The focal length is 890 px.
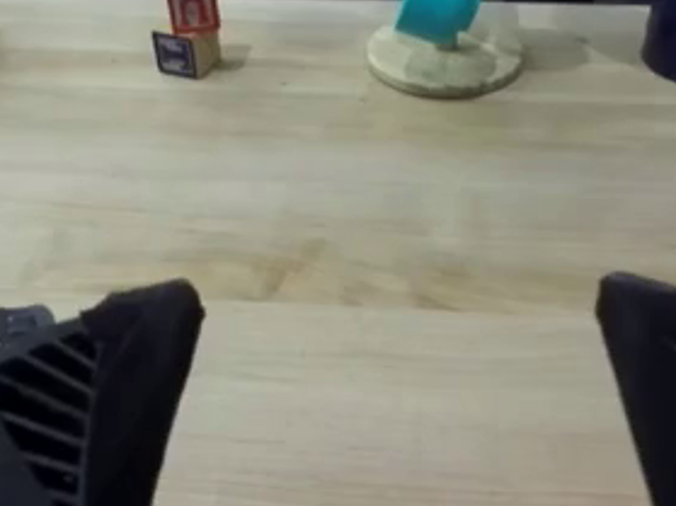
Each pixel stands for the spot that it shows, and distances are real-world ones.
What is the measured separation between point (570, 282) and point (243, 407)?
159mm

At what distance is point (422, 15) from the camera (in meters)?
0.49

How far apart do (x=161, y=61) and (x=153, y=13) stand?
88 mm

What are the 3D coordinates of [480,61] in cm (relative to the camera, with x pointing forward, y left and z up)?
(54.0, -8.8, 11.8)

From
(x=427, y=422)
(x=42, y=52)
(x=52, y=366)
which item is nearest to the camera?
(x=52, y=366)

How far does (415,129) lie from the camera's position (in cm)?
50.6

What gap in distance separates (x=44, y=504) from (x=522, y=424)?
0.838ft

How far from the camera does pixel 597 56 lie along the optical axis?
0.56 meters

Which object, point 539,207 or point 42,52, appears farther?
point 42,52

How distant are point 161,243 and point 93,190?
0.204 ft

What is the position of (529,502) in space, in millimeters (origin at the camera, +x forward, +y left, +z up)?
(320, -70, -91)

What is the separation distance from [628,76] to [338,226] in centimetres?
22.7

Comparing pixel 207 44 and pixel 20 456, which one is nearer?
pixel 20 456

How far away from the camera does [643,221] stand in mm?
434

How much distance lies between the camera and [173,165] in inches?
19.28

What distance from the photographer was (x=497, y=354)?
14.71 inches

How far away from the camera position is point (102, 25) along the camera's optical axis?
0.62m

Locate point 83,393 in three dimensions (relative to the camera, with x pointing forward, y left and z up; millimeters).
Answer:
(150, 42, -23)

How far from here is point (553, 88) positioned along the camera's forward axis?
1.745 feet

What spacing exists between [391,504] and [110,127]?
299 mm

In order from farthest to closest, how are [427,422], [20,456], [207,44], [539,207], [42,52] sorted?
1. [42,52]
2. [207,44]
3. [539,207]
4. [427,422]
5. [20,456]

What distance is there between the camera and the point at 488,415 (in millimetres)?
351

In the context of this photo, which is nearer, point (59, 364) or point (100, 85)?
point (59, 364)
